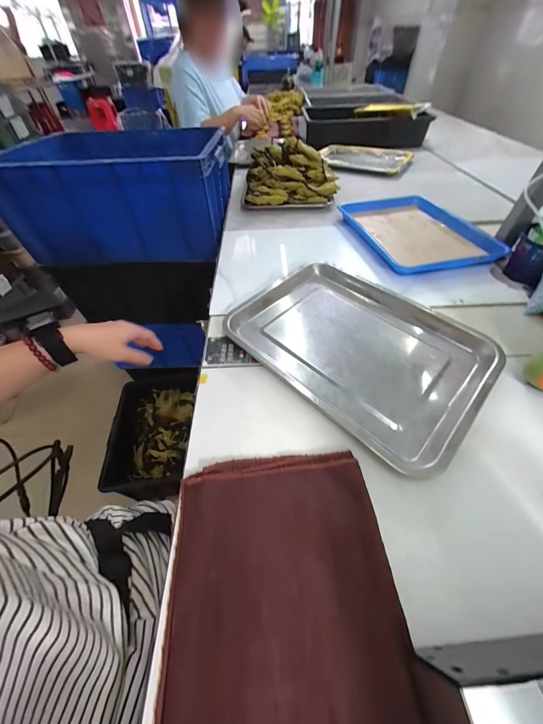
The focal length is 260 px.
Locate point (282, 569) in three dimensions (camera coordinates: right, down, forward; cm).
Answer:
(1.0, 18.8, 23.5)

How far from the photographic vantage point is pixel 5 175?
0.54 metres

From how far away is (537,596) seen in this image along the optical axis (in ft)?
0.69

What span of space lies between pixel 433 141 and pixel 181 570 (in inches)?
68.35

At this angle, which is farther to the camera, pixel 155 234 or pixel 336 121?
pixel 336 121

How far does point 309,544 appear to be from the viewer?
0.25 m

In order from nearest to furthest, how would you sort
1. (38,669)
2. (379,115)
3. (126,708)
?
(38,669)
(126,708)
(379,115)

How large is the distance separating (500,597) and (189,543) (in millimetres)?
267

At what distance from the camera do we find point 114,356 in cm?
39.9

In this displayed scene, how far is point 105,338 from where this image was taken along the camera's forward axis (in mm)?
383

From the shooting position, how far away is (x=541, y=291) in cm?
42.5

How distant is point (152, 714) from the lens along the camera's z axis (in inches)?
7.43

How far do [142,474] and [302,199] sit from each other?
3.212ft

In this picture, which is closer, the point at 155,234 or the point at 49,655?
the point at 49,655

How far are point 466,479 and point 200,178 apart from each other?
0.68 meters

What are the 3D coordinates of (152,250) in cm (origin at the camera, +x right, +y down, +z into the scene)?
(-31.5, -29.4, 68.7)

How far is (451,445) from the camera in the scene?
0.936 feet

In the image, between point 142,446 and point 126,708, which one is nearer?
point 126,708

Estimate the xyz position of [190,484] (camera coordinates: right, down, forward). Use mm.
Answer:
(-86, 131, 277)

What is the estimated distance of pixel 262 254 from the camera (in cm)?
72.5

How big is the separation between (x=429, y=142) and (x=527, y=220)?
3.429 feet

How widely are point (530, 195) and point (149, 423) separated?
1.15m

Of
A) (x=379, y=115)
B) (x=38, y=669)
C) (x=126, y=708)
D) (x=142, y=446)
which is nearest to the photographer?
(x=38, y=669)
